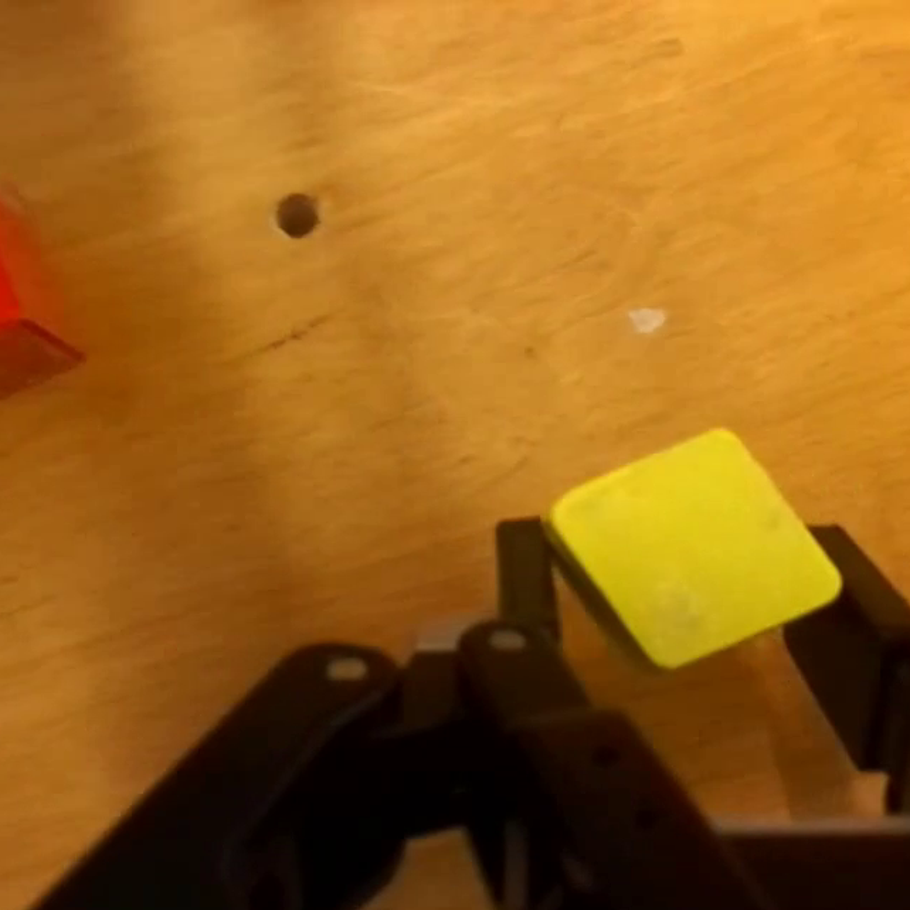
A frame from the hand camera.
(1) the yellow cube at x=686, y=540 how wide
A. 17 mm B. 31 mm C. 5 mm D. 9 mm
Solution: B
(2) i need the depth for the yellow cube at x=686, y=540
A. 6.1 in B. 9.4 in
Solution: A
